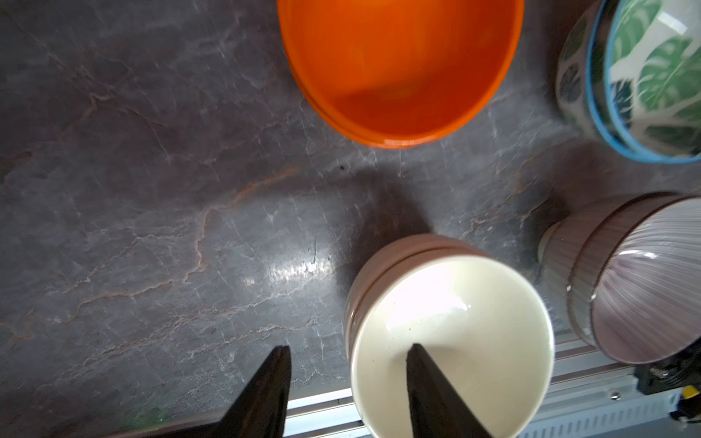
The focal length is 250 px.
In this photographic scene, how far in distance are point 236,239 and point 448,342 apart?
0.18 meters

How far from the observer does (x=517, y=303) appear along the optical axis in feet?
0.47

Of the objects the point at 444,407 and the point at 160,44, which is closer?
the point at 444,407

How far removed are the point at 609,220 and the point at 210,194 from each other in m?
0.27

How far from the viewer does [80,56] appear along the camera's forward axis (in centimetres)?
15.5

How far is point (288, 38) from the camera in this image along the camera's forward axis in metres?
0.10

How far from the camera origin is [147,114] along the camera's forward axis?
0.544 ft

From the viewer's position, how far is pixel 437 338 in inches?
7.31

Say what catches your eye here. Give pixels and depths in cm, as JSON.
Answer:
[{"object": "cream bowl", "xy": [451, 334], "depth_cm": 18.2}, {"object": "table", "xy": [152, 227], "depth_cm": 18.2}, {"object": "orange bowl", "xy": [398, 68], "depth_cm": 16.0}, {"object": "cream bowls", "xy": [454, 311], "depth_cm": 17.9}]

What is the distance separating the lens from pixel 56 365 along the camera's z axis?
0.643ft

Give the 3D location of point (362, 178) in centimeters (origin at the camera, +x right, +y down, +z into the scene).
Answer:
(1.2, -2.8, 19.4)

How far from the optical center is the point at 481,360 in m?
0.17

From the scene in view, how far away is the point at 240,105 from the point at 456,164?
169 mm

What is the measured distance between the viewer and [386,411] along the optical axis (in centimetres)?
14.7

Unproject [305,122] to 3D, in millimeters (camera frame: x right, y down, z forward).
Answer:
(-31, -64, 180)

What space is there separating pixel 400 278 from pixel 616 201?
6.47 inches

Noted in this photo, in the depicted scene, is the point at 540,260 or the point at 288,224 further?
the point at 540,260

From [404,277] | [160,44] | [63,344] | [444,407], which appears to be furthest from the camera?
[63,344]
